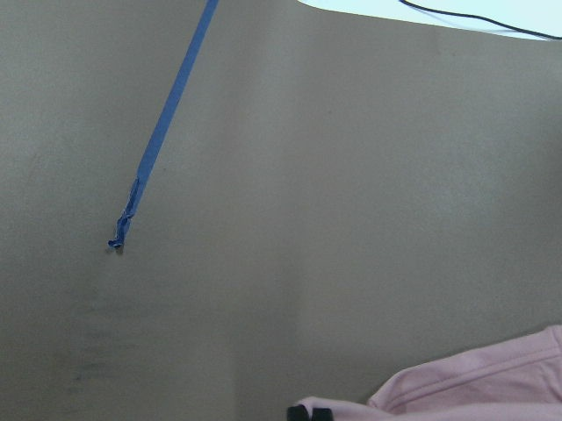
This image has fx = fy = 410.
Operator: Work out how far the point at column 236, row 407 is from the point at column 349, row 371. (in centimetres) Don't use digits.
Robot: Six centimetres
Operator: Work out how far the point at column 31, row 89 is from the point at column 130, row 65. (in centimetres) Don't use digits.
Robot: Eight centimetres
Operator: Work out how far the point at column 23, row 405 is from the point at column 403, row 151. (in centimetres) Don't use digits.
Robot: Twenty-eight centimetres
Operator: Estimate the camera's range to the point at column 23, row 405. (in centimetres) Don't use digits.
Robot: Twenty-two centimetres
